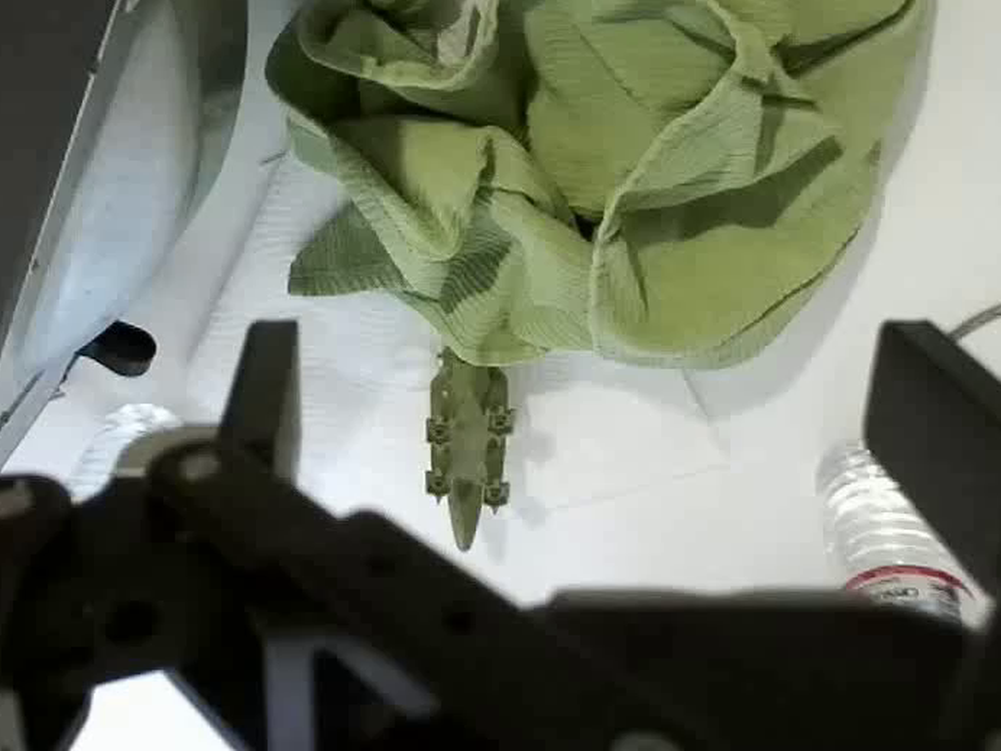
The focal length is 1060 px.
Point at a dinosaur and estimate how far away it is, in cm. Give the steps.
Position in the image: (469, 440)
Opposite edges: (430, 448), (505, 453)
Size in the image = sqrt((505 - 430)^2 + (453 - 448)^2) = 75 px
True size ≈ 4.4 cm
Depth = focal length * true size / size in the image = 1060 * 4.4 / 75 = 62.2 cm
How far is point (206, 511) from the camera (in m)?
0.107
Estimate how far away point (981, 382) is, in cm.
13.4
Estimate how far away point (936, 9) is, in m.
0.452
